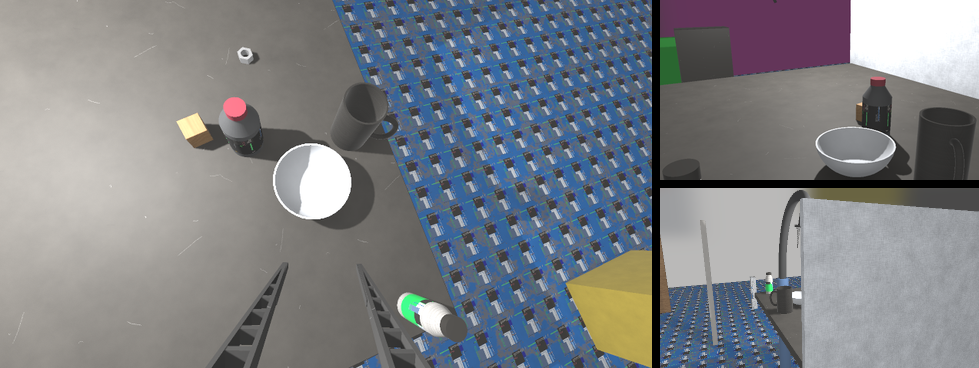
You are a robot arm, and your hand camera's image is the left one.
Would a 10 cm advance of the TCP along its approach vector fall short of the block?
Yes.
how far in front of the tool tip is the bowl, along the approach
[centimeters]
29.7 cm.
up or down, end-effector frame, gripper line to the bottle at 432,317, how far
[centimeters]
Down: 15.1 cm.
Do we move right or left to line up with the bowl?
Left.
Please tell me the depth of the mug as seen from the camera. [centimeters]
46.5 cm.
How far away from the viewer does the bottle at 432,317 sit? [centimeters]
34.4 cm.
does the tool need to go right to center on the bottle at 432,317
Yes.
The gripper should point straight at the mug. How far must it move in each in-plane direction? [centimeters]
Right: 7.5 cm, up: 15.2 cm.
